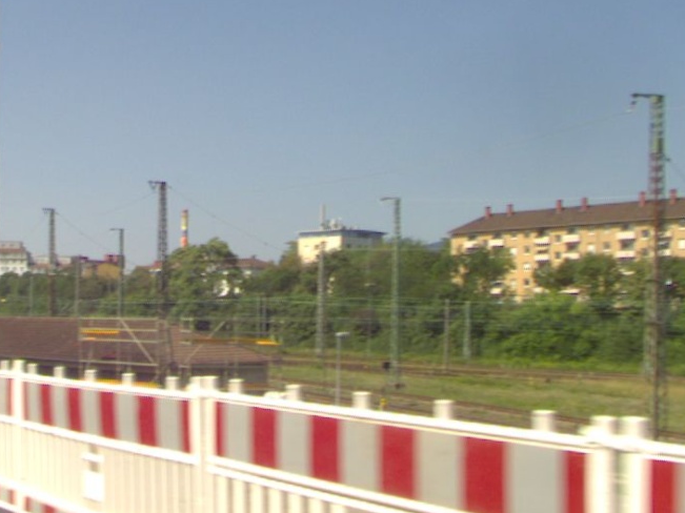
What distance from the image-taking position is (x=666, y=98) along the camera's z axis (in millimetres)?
47324

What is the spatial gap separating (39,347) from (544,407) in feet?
137

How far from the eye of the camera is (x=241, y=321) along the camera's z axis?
46553 millimetres

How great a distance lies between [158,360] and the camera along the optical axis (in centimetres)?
4587

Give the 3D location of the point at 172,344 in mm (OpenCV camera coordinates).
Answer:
(-8223, 4045, 49441)

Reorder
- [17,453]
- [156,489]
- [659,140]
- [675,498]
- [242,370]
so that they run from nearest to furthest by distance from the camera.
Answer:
[17,453] < [156,489] < [675,498] < [659,140] < [242,370]

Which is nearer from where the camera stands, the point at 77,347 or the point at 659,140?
the point at 659,140

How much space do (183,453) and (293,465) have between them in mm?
892

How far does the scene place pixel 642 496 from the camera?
37214 millimetres

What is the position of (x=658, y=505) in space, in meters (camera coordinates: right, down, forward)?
(9.67, 7.64, 35.78)

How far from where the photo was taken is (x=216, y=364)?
4909 centimetres

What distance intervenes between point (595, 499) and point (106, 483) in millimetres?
29744

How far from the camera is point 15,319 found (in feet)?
193

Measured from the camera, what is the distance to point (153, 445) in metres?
5.18

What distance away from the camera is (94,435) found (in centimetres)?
570

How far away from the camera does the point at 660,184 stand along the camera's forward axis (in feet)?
154

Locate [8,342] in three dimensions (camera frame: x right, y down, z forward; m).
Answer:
(-18.48, 4.51, 55.20)

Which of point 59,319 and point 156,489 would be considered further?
point 59,319

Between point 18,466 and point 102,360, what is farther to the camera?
point 102,360

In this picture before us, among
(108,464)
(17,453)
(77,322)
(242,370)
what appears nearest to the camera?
(17,453)

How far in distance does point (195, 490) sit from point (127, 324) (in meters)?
40.0

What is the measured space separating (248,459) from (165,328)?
47707mm

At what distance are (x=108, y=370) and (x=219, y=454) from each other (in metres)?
46.8
